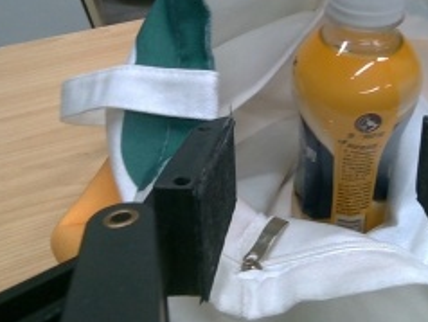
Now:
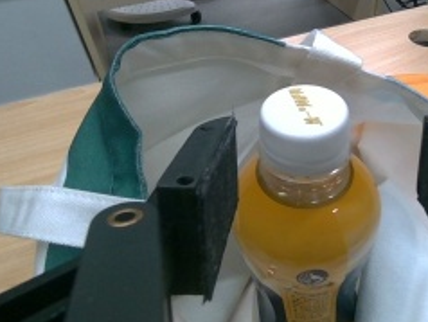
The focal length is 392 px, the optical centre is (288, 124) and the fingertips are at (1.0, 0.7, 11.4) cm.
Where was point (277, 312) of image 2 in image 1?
[325, 175]
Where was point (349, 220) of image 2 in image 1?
[401, 73]
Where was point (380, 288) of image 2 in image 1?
[410, 167]
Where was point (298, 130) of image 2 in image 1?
out of view
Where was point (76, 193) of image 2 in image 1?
[149, 69]
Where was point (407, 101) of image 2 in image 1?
out of view
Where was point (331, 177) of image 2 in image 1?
[389, 29]
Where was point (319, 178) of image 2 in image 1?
[377, 30]
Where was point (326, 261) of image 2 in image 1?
[381, 108]
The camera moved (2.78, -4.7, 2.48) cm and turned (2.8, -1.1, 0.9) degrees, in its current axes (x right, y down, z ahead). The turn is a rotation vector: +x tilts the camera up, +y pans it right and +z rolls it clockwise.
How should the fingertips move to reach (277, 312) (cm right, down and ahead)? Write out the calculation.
Match in image 1: (325, 175)
Lens distortion: small
With the camera's turn undone = (325, 175) rotated by (-2.8, 1.1, -0.9) degrees = (334, 194)
Shift in y = 194 - 312 = -118 px
Pixels from centre = 194 - 124 = 70 px
Depth = (focal length · move down - pixels from centre · move ahead) / shift = (392 · (-4.7) - 70 · 2.48) / (-118) = (-1842.4 - 173.6) / (-118) = -2016 / (-118) = 17.1 cm
Right of the camera = (x - centre x) · depth / focal length = (277 - 288) · 17.1 / 392 = -0.5 cm
Down from the camera = (y - centre y) · depth / focal length = (312 - 124) · 17.1 / 392 = 8.2 cm
Offset = (right, down, depth) - fingertips = (-0.5, 8.2, 17.1) - (1.0, 0.7, 11.4) = (-1.5, 7.5, 5.7) cm
Between the fingers? no
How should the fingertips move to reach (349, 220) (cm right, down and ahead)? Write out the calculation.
Match in image 1: (401, 73)
Lens distortion: small
With the camera's turn undone = (401, 73) rotated by (-2.8, 1.1, -0.9) degrees = (408, 90)
Shift in y = 90 - 220 = -130 px
Pixels from centre = 90 - 124 = -34 px
Depth = (focal length · move down - pixels from centre · move ahead) / shift = (392 · (-4.7) - (-34) · 2.48) / (-130) = (-1842.4 - (-84.32)) / (-130) = -1758.08 / (-130) = 13.5 cm
Right of the camera = (x - centre x) · depth / focal length = (349 - 288) · 13.5 / 392 = 2.1 cm
Down from the camera = (y - centre y) · depth / focal length = (220 - 124) · 13.5 / 392 = 3.3 cm
Offset = (right, down, depth) - fingertips = (2.1, 3.3, 13.5) - (1.0, 0.7, 11.4) = (1.1, 2.6, 2.1) cm
Between the fingers? no
